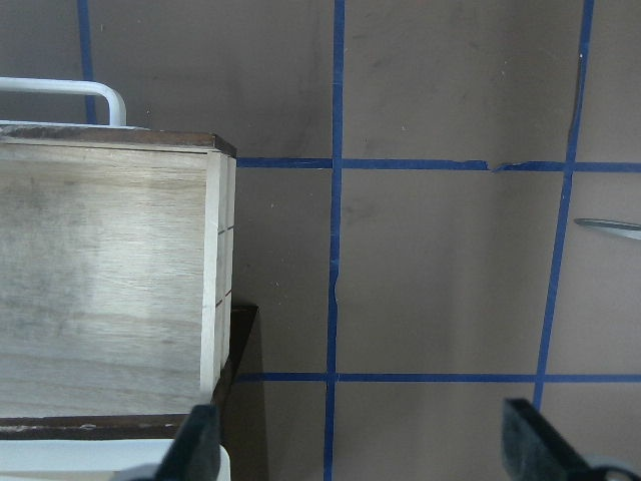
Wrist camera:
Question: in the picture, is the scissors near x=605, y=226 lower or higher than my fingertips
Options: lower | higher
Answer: higher

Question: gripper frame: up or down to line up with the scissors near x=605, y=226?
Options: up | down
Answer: up

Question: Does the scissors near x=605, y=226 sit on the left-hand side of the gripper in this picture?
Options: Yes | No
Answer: No

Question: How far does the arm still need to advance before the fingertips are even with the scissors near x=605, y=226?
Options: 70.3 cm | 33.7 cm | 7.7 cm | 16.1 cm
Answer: 33.7 cm

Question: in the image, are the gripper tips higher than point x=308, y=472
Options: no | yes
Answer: yes

